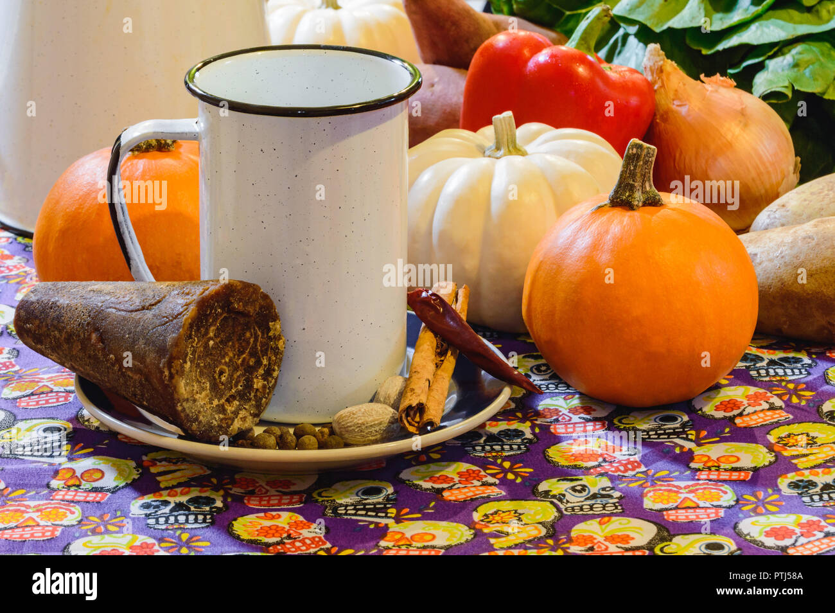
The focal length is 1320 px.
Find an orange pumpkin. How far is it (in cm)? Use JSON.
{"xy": [640, 293], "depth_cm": 50.0}
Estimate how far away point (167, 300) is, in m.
0.451
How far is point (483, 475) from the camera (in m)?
0.474
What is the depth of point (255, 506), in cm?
45.3
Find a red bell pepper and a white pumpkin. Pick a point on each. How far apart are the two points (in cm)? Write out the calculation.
Red bell pepper: at (558, 85), depth ~ 68.1 cm
White pumpkin: at (498, 203), depth ~ 58.4 cm
Difference across the image ~ 7.8 cm
Depth difference = 68.1 - 58.4 = 9.7 cm
Total distance = sqrt(difference across the image**2 + depth difference**2) = sqrt(7.8**2 + 9.7**2) = 12.4 cm
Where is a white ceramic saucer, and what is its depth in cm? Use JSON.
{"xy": [456, 423], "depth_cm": 46.9}
